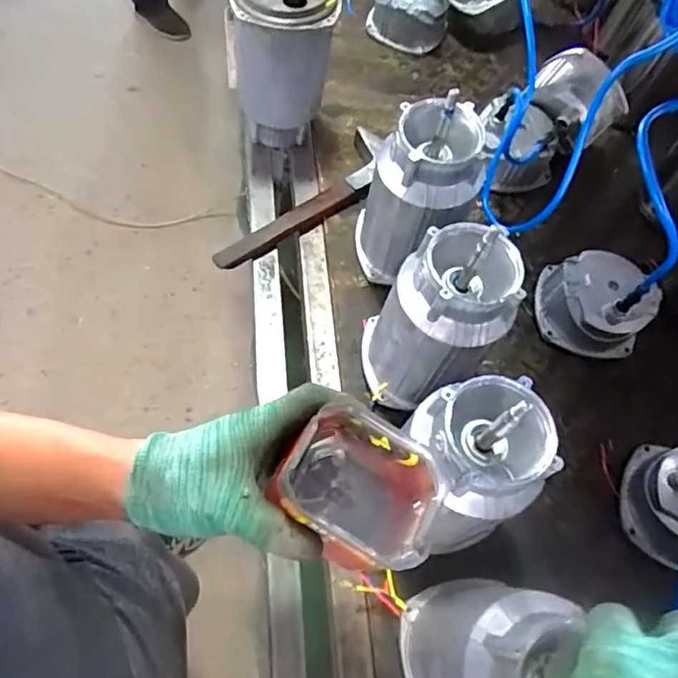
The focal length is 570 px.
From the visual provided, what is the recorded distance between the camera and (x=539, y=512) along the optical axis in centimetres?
66.1

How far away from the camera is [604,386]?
0.730 m

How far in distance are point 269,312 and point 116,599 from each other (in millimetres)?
388

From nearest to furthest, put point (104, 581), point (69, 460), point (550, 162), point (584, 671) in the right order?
1. point (584, 671)
2. point (69, 460)
3. point (104, 581)
4. point (550, 162)

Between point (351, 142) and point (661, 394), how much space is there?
0.555 meters

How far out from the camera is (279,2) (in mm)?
657

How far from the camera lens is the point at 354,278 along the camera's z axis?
29.78 inches

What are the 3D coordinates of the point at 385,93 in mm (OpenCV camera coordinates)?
(78, -416, 955)

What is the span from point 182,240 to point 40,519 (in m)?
1.484

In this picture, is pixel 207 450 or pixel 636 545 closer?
pixel 207 450

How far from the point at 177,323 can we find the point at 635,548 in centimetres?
128.4

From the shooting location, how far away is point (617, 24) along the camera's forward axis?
3.291ft

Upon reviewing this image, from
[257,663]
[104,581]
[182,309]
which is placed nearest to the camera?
[104,581]

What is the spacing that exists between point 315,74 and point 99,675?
2.116 ft

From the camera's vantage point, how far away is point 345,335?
0.718 metres

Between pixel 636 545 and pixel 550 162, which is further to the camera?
pixel 550 162

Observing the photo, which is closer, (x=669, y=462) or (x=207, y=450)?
(x=207, y=450)

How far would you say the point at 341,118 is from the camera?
0.891 metres

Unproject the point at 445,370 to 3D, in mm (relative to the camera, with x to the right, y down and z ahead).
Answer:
(107, 31, 576)

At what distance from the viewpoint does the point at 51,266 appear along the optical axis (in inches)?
65.94

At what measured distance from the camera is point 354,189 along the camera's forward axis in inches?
31.27

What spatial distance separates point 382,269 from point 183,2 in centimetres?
199.2

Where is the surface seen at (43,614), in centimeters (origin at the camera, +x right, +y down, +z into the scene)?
(-16.2, 15.1, 30.3)
